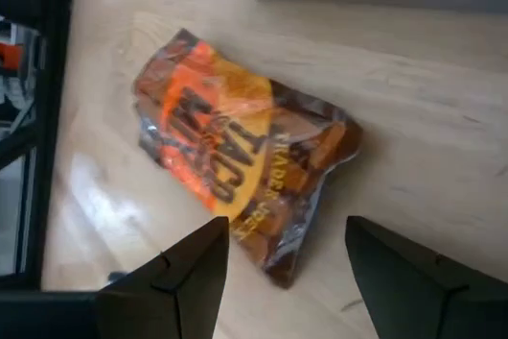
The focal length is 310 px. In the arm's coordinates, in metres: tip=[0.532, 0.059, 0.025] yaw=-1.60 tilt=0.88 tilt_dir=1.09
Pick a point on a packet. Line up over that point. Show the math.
Packet: at (250, 139)
Where the gripper would land: (306, 224)
Gap right in the image ≈ -0.021 m
Gap up in the image ≈ 0.032 m
Image right, in the arm's axes = (cos(yaw), sin(yaw)) = (cos(-1.60), sin(-1.60)) = (-0.029, -1.000)
Image up, in the arm's axes = (-sin(yaw), cos(yaw)) = (1.000, -0.029)
Move = gap right × image right + gap up × image up = -0.021 × (-0.029, -1.000) + 0.032 × (1.000, -0.029) = (0.033, 0.020) m
Target = tip + move = (0.532, 0.059) + (0.033, 0.020) = (0.565, 0.079) m
Length of the move = √(0.033² + 0.020²) = 0.039 m
Lined up before moving (within 0.02 m)? 0.039 ≥ 0.02, so no
